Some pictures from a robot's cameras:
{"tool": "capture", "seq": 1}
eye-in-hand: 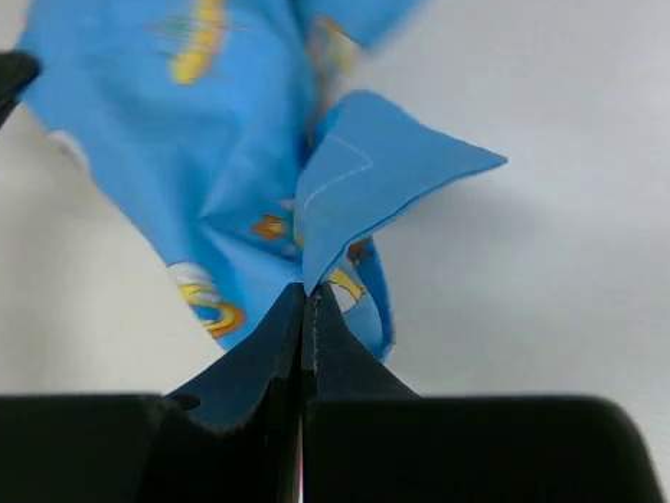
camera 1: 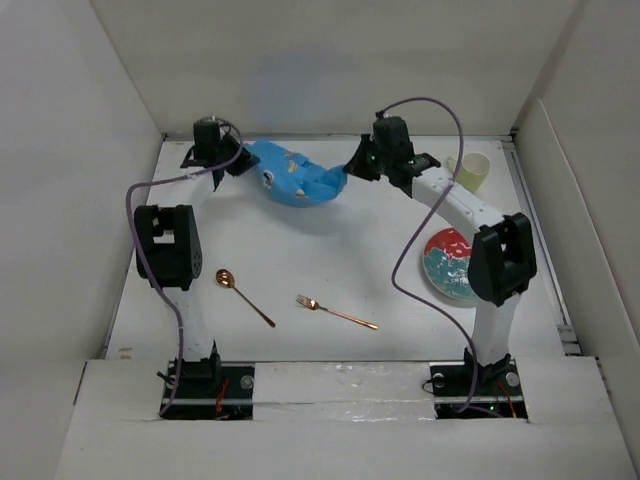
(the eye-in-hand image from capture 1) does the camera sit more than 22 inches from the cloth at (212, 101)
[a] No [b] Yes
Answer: a
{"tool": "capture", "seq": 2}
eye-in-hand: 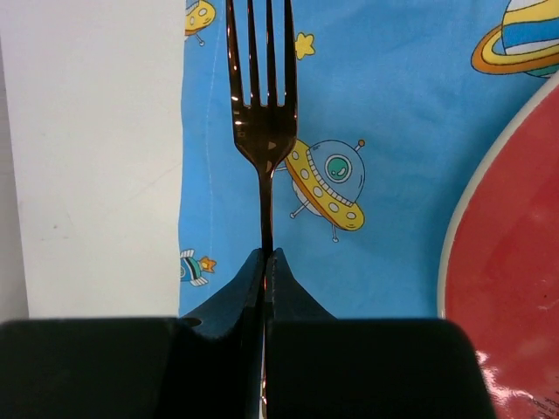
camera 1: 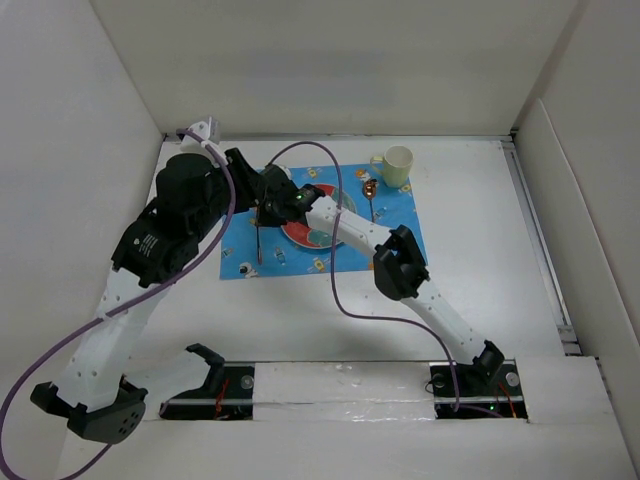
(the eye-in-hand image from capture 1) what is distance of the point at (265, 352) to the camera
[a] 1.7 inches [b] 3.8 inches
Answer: b
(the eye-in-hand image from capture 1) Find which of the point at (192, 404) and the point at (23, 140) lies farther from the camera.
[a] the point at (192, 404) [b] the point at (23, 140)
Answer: b
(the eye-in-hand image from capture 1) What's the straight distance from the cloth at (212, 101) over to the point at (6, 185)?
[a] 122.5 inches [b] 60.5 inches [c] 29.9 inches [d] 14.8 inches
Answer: d
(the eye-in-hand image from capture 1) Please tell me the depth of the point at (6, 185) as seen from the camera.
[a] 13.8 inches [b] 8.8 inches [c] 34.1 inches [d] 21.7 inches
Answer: d
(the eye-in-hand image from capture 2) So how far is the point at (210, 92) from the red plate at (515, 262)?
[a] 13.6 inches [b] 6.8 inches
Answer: b
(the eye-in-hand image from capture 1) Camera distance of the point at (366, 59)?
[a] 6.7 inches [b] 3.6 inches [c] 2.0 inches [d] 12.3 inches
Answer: d
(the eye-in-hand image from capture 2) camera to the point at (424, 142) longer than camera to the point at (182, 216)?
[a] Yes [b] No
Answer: b
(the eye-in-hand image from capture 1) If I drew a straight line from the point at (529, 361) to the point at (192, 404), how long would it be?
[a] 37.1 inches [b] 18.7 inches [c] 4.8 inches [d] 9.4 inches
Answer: d
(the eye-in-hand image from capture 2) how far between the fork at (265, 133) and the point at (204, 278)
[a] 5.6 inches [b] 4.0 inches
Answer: a
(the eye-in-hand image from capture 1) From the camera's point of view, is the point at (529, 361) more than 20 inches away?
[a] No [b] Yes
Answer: a
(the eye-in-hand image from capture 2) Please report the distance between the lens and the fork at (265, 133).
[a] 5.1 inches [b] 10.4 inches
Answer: a
